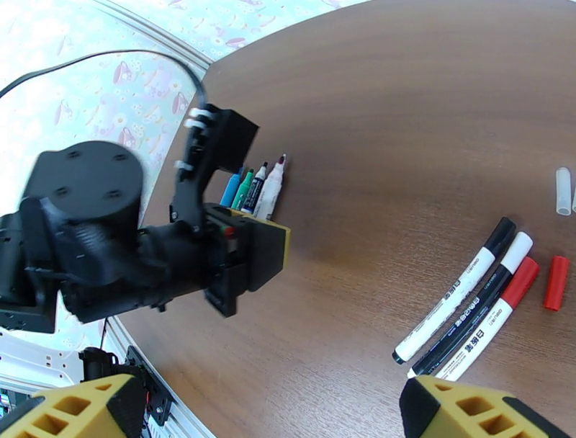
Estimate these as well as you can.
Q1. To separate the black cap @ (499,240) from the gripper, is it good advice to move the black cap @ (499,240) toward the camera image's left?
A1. no

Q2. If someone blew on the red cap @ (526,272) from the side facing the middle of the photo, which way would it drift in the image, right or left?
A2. right

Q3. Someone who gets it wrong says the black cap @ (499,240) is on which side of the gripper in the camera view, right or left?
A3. left

